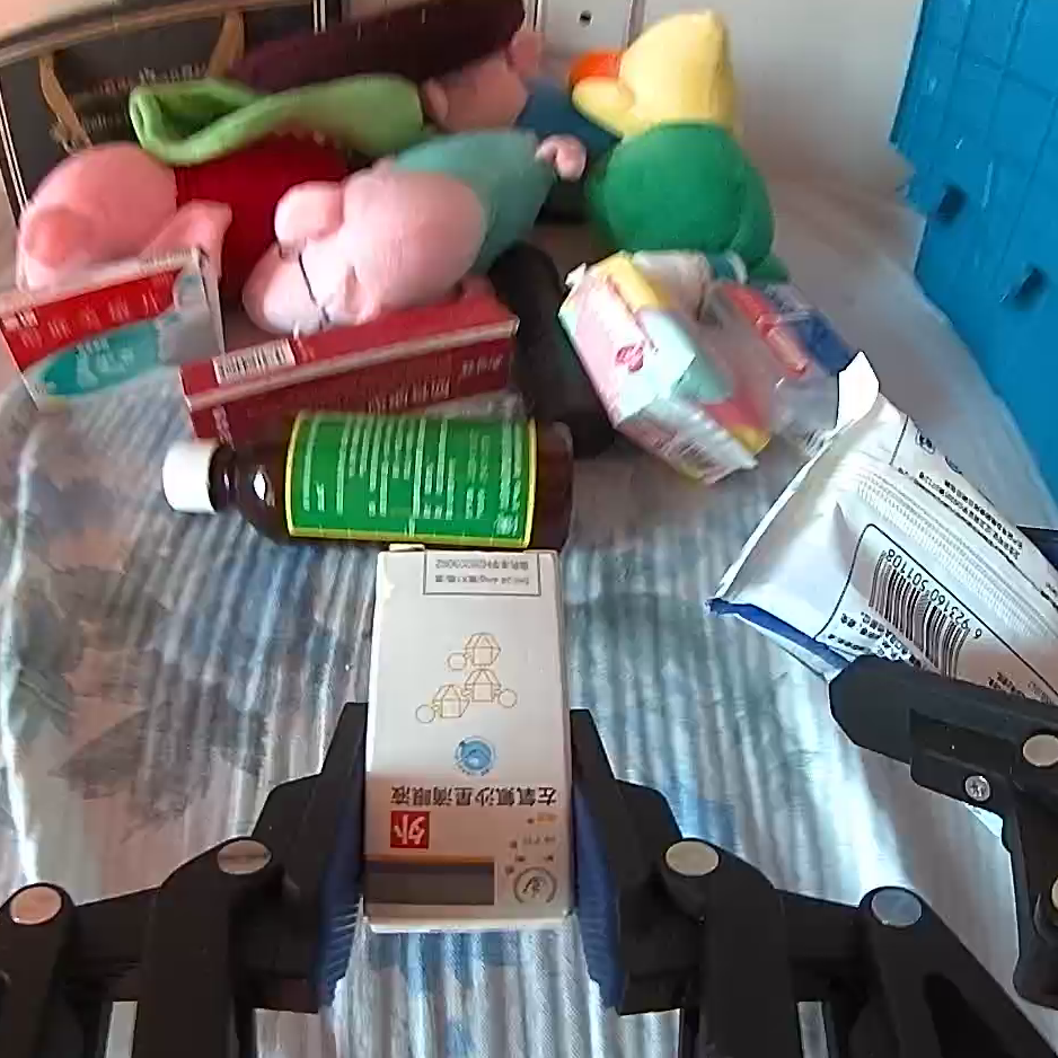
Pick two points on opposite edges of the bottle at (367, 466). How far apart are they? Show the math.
True span: about 4.2 cm
Edge pixels: (365, 541), (370, 416)
Apparent span = sqrt((370 - 365)^2 + (541 - 416)^2) = 125 px
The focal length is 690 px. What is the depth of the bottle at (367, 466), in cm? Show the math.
Depth = focal length * true span / apparent span = 690 * 4.2 / 125 = 23.2 cm
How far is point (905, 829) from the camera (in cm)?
18.8
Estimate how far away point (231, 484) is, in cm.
23.3
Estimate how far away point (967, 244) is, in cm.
33.0
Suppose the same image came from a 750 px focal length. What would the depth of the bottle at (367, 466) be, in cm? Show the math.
Depth = focal length * true span / apparent span = 750 * 4.2 / 125 = 25.2 cm
